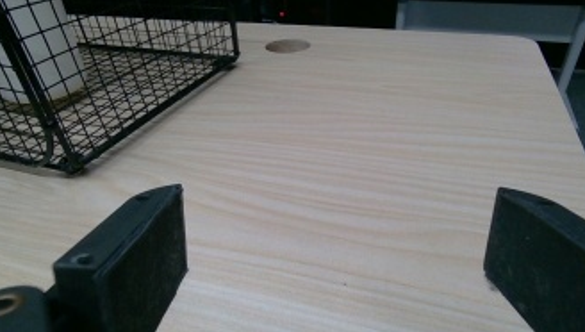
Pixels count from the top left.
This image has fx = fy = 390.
- So how far away from us is point column 25, row 181 in this picture (millimetres)?
= 237
- From point column 402, row 302, how far is point column 25, row 181 (millimetres)?
= 228
- Quick sanity check: point column 24, row 247 more than 120 mm out from the camera?
= Yes
- Find which of point column 505, row 8 and point column 450, row 261 lies farther from the camera.
= point column 505, row 8
- how far behind point column 402, row 302, depth-wise, is point column 275, row 132 (millimetres)?
= 117
- i need the depth for point column 539, row 188
(Unit: millimetres)
= 208
- Point column 539, row 188 from point column 505, row 8, distance (millimetres)?
= 1891
